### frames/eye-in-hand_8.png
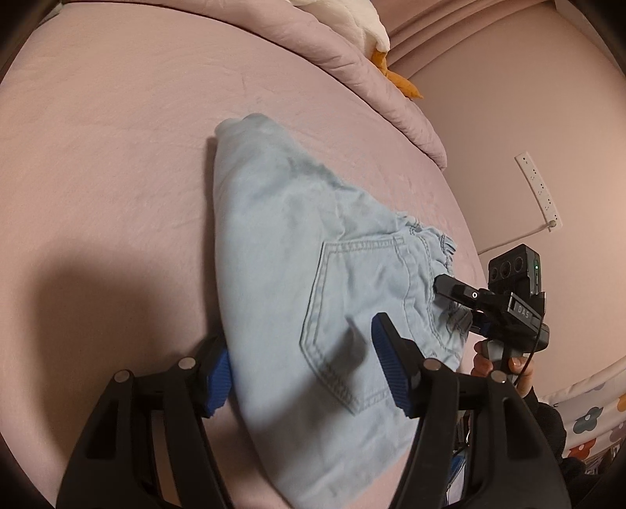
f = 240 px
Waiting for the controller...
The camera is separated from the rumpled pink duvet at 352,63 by 38 cm.
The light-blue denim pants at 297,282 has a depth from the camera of 11 cm.
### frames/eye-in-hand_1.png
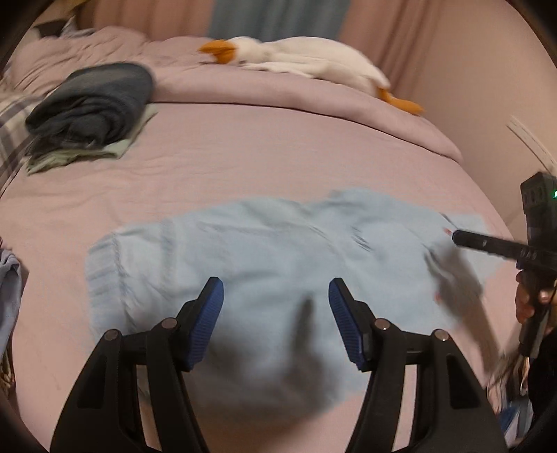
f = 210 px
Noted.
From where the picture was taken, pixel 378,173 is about 36 cm away.
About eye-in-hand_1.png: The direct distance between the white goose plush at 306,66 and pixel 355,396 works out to 73 cm.
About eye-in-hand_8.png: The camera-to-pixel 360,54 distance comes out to 42 cm.
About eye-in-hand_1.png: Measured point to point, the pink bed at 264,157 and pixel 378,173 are 22 cm apart.
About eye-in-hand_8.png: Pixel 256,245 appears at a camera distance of 10 cm.
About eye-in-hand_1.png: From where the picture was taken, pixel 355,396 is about 12 cm away.
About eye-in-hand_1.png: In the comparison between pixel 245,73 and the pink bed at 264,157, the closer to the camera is the pink bed at 264,157.
